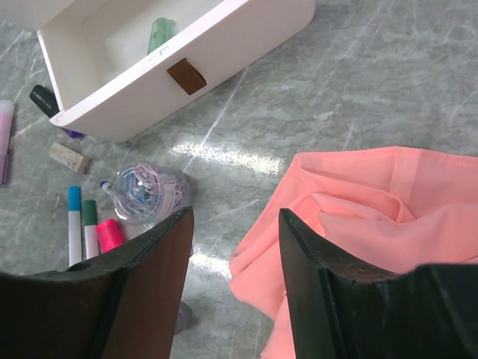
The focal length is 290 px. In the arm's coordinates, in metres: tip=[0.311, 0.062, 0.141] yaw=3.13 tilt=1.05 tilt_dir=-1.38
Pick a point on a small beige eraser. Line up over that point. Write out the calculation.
Small beige eraser: at (75, 161)
Going straight down, the gripper lands at: (288, 216)
Offset right in the picture ≈ -0.251 m
Offset up in the picture ≈ 0.065 m
Picture right, in the arm's axes = (cos(yaw), sin(yaw)) = (cos(3.13), sin(3.13)) = (-1.000, 0.012)
Picture up, in the arm's axes = (-sin(yaw), cos(yaw)) = (-0.012, -1.000)
Move = offset right * picture right + offset up * picture up = -0.251 * (-1.000, 0.012) + 0.065 * (-0.012, -1.000) = (0.250, -0.068) m
New position = tip + move = (0.311, 0.062) + (0.250, -0.068) = (0.561, -0.006) m
Distance to move = sqrt(0.250^2 + (-0.068)^2) = 0.259 m
Lined up to begin with (within 0.02 m)? 0.259 >= 0.02, so no
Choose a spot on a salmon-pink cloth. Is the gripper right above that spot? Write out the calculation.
Salmon-pink cloth: at (396, 206)
Going straight down, the gripper lands at: (288, 216)
Offset right in the picture ≈ 0.089 m
Offset up in the picture ≈ 0.007 m
Picture right, in the arm's axes = (cos(yaw), sin(yaw)) = (cos(3.13), sin(3.13)) = (-1.000, 0.012)
Picture up, in the arm's axes = (-sin(yaw), cos(yaw)) = (-0.012, -1.000)
Move = offset right * picture right + offset up * picture up = 0.089 * (-1.000, 0.012) + 0.007 * (-0.012, -1.000) = (-0.089, -0.006) m
New position = tip + move = (0.311, 0.062) + (-0.089, -0.006) = (0.222, 0.056) m
Distance to move = sqrt((-0.089)^2 + (-0.006)^2) = 0.089 m
Lined up (within 0.02 m)? 0.089 >= 0.02, so no
